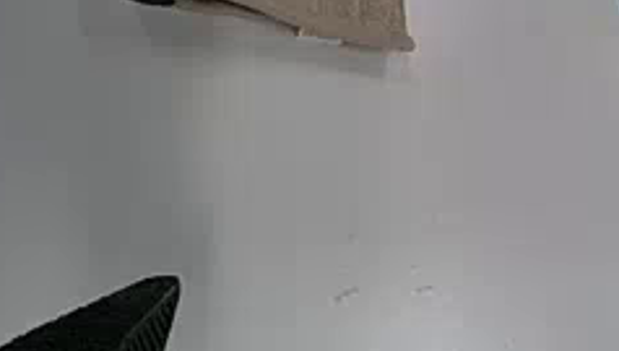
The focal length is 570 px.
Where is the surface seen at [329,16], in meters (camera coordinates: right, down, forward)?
(0.011, -0.087, 0.307)

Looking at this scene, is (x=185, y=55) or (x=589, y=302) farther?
(x=589, y=302)

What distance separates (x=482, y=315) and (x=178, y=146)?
0.640 ft

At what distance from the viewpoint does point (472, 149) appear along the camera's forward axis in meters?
0.350

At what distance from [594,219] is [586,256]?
31 millimetres

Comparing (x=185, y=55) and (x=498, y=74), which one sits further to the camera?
(x=498, y=74)

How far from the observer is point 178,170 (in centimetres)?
26.7

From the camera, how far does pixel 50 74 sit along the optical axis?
252 millimetres

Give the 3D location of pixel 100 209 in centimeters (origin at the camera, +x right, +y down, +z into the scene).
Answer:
(-8.5, 1.3, 25.0)

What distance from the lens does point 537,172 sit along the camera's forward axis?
373 mm

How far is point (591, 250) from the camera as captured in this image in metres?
0.382

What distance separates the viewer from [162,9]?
27.9 cm

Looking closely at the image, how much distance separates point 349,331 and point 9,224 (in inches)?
6.10

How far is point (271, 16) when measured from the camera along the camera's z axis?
28.7cm

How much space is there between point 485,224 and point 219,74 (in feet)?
0.594

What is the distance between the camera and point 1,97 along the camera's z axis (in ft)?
0.796

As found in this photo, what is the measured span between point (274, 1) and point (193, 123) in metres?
0.076

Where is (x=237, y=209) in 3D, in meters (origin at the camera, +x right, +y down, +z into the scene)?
(-0.032, 0.015, 0.275)

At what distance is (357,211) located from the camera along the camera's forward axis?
303 millimetres

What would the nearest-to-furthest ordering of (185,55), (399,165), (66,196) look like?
(66,196)
(185,55)
(399,165)

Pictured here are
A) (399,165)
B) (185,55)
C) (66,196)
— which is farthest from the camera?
(399,165)

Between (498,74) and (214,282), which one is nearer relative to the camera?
(214,282)

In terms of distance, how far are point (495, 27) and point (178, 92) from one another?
0.768 feet
